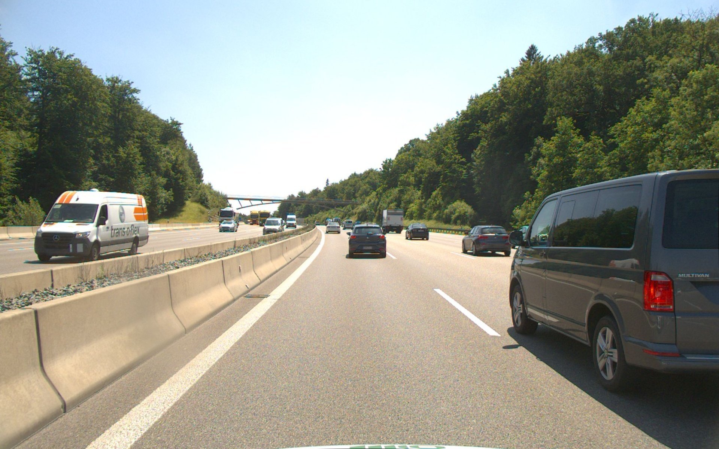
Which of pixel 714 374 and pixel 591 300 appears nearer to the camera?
pixel 714 374

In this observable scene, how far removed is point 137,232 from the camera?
2695cm

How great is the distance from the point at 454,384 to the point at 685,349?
7.01ft

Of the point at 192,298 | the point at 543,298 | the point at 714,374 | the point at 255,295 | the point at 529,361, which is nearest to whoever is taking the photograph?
the point at 714,374

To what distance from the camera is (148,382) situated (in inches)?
227

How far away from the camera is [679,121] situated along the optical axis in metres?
43.6

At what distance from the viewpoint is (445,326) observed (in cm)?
908

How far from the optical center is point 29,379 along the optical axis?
180 inches

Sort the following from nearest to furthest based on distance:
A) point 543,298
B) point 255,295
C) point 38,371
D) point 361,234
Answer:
point 38,371, point 543,298, point 255,295, point 361,234

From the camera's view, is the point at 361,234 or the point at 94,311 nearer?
the point at 94,311

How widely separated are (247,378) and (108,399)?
4.26 feet

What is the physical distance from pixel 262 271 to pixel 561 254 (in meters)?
10.5

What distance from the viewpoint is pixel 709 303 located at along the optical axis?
4145 mm

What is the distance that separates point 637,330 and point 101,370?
15.8 ft

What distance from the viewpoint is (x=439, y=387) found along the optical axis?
5.77m

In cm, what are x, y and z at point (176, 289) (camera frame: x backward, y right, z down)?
(-855, -267, 92)

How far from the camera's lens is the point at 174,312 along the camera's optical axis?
27.2 feet

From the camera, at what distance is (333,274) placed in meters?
18.3

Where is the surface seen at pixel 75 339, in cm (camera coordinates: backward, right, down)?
(-540, -259, 101)

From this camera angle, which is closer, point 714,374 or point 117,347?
point 714,374

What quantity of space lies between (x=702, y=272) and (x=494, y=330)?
4.78 m

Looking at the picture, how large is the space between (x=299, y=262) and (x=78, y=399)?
62.2 feet

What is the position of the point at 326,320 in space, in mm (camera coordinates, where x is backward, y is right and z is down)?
(-9634, -622, 1508)
